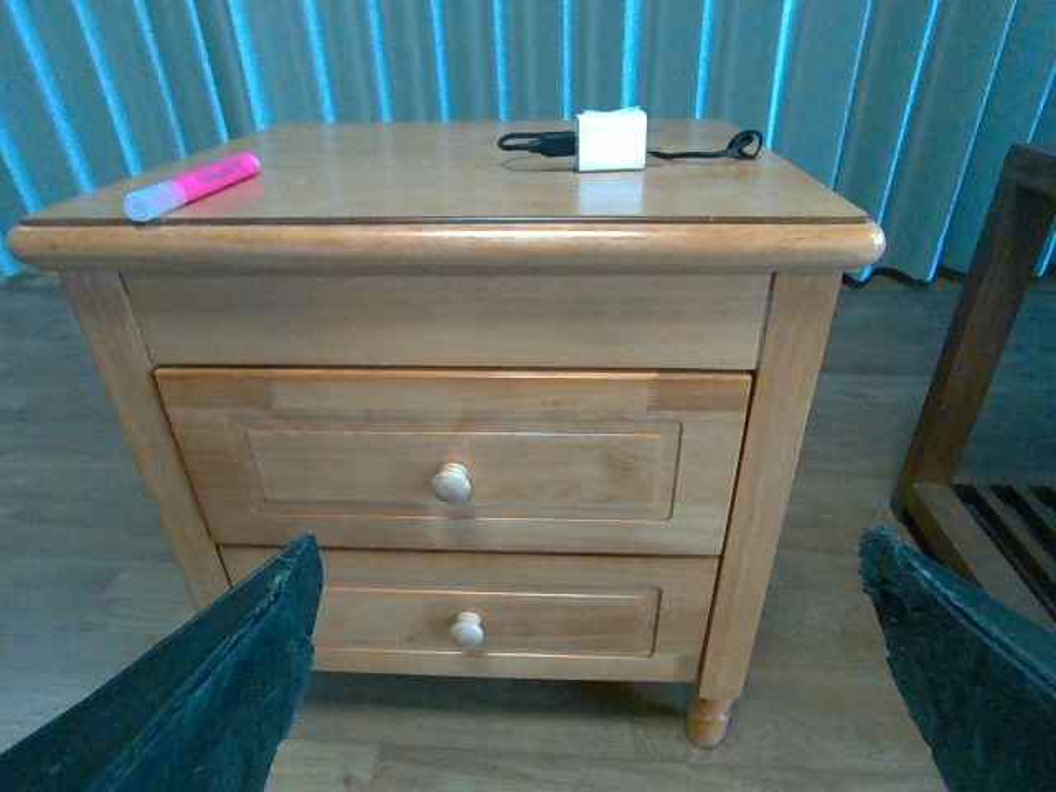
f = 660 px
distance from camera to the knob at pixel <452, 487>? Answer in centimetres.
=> Roughly 42.3 cm.
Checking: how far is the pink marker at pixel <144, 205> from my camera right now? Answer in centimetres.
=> 36.5 cm from the camera.
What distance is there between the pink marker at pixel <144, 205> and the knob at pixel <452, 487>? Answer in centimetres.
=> It's about 24.2 cm.
